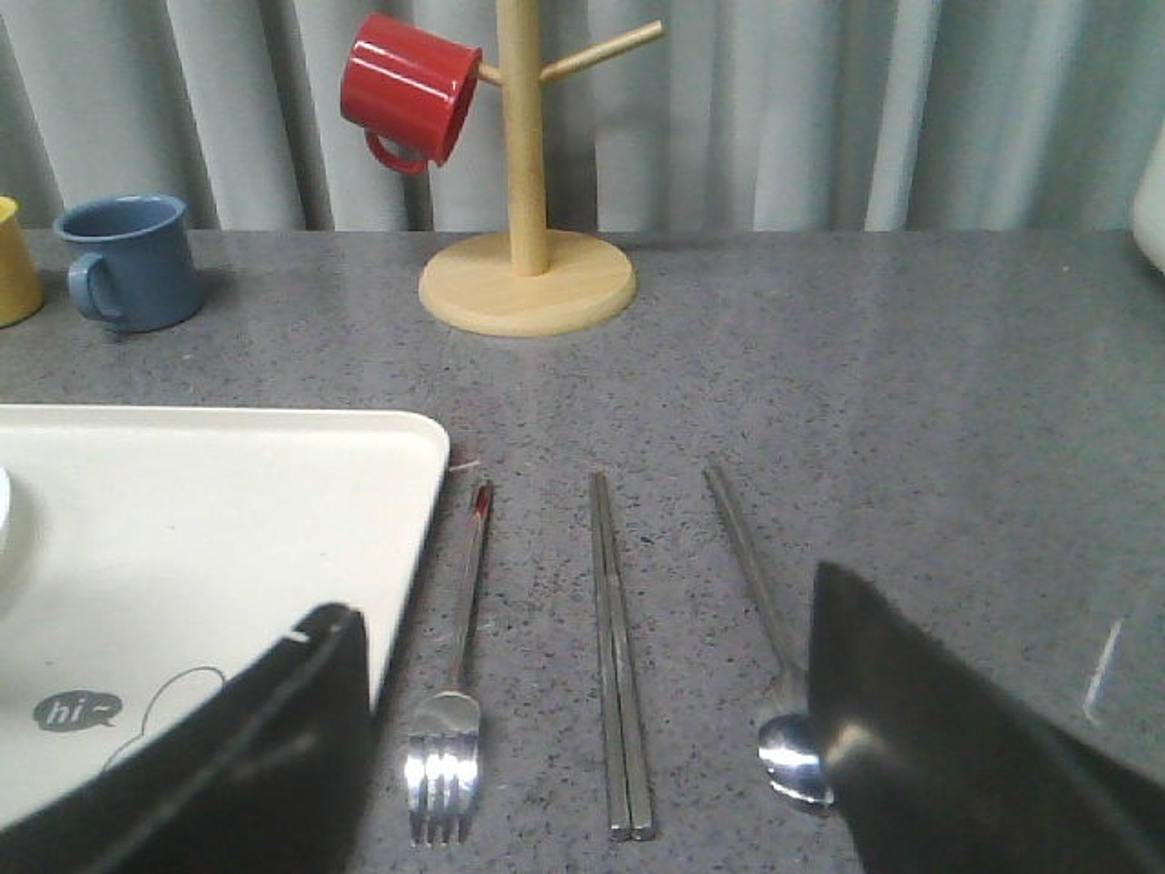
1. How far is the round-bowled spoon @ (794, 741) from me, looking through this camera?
31.6 cm.
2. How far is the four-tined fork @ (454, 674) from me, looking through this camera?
34.0 cm.
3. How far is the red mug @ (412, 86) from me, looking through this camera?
52.2 cm.
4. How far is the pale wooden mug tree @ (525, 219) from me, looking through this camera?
59.5 cm.
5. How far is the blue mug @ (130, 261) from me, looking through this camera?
54.6 cm.
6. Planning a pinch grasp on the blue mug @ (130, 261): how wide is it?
7.4 cm.
